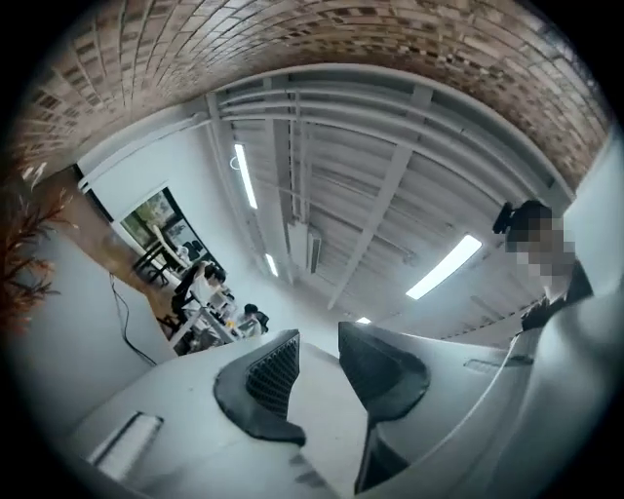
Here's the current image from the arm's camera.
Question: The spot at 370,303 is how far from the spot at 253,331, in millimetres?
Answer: 3028 mm

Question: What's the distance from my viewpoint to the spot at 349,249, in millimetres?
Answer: 2851 mm

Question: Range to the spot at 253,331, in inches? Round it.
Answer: 66 in

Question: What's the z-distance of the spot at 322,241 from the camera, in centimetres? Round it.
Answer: 319 cm

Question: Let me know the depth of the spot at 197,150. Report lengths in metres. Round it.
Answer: 2.17 m

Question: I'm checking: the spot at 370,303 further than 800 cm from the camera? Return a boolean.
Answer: false

